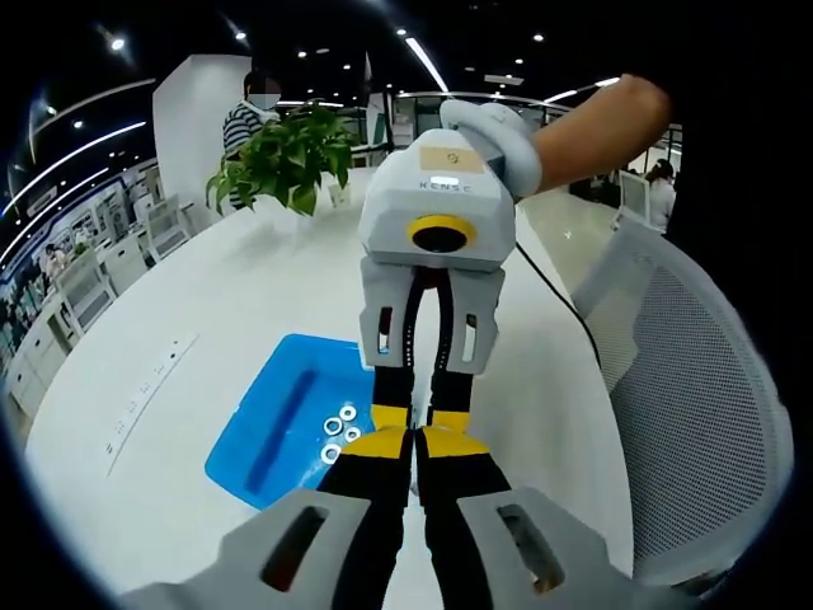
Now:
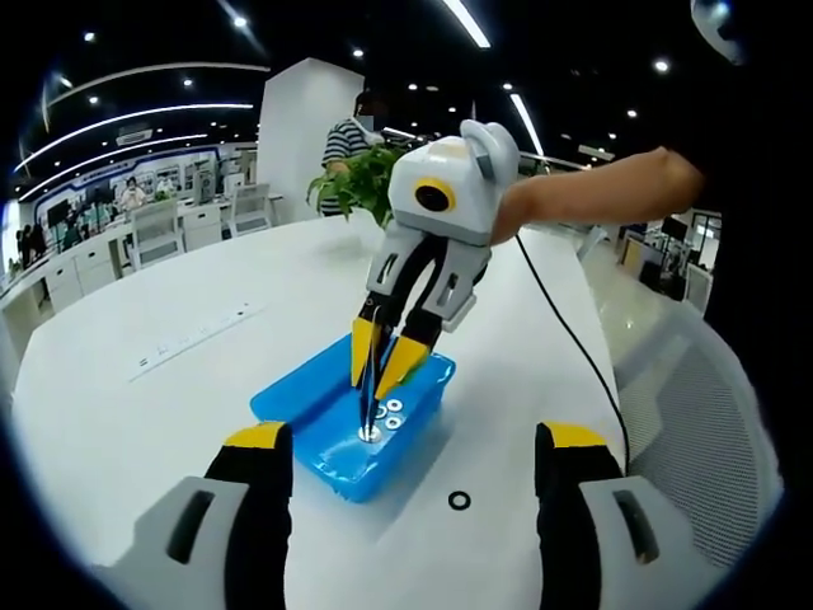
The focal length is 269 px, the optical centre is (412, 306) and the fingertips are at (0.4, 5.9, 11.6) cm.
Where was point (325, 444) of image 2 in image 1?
[293, 481]
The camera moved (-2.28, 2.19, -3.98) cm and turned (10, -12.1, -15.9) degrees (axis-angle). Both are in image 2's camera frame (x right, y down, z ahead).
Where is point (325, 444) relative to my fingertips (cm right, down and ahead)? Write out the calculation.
In image 1: (293, 481)
Lens distortion: too large to triangulate
Estimated depth ~ 21.5 cm
Right of the camera ~ -8.0 cm
Down from the camera ~ 12.7 cm
Offset = (right, down, depth) - fingertips = (-8.0, 12.7, 21.5) - (0.4, 5.9, 11.6) = (-8.4, 6.8, 9.9) cm
If I closed now, would that point be between the fingertips? no
